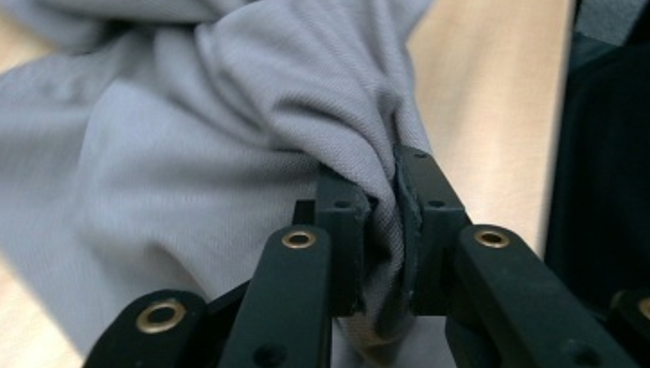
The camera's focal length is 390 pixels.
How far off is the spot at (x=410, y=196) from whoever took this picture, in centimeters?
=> 9 centimeters.
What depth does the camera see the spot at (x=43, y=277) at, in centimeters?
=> 14 centimeters.
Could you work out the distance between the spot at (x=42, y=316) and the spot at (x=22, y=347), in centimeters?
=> 1 centimeter.
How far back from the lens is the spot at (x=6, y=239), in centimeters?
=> 14 centimeters.
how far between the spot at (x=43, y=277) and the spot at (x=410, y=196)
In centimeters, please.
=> 13 centimeters.
